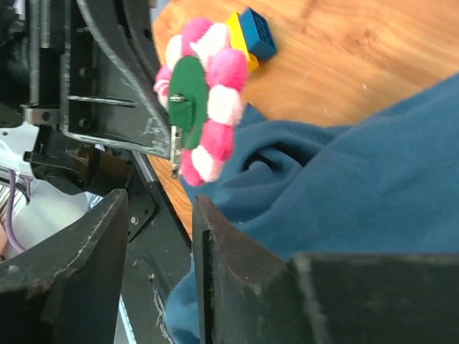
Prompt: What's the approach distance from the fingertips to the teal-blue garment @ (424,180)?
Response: 1.3 inches

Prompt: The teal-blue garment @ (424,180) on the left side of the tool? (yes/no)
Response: no

